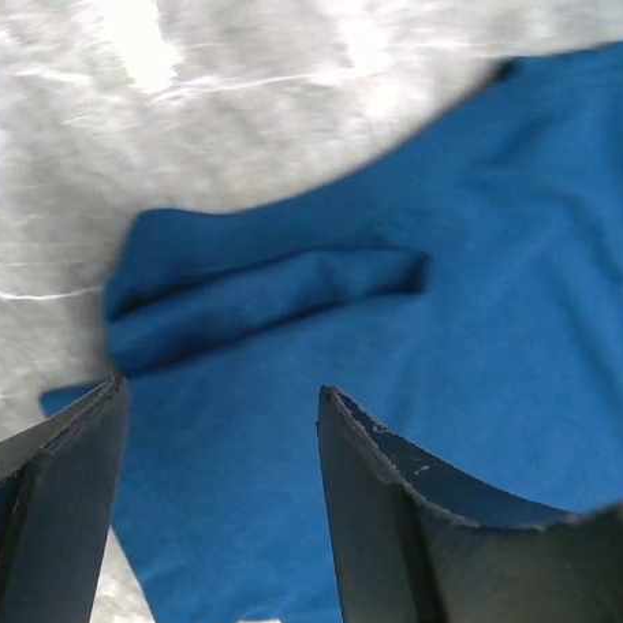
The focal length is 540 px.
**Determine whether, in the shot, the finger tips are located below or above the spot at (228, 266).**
Below.

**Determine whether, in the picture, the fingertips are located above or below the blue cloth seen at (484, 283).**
Below.

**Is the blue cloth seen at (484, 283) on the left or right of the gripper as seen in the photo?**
Right.

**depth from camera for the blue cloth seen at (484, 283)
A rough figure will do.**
~242 millimeters.

